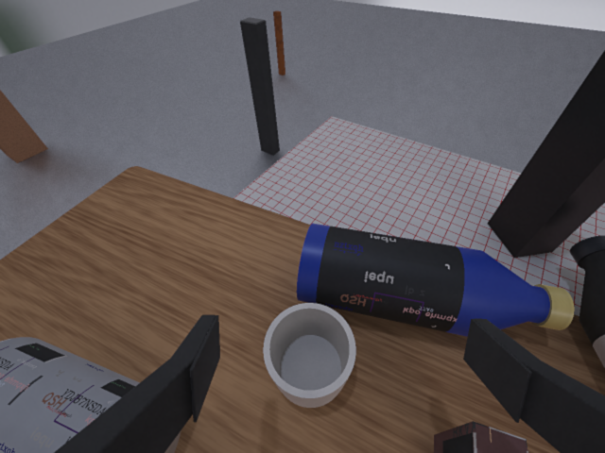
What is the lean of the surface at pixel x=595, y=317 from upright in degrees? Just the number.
1
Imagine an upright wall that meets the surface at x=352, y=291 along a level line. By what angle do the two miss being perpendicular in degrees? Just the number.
60
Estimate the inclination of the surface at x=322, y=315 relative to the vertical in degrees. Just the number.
3
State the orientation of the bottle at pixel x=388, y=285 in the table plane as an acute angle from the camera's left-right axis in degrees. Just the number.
14
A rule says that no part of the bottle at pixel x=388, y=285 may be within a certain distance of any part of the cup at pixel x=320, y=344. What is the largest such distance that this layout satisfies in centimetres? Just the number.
0.9
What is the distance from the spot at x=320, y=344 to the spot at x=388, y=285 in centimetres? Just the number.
7.4
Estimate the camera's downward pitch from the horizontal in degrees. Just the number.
49
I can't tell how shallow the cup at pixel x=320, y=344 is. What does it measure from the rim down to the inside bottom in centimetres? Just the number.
4.3
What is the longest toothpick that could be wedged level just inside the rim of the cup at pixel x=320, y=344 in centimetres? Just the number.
5.0
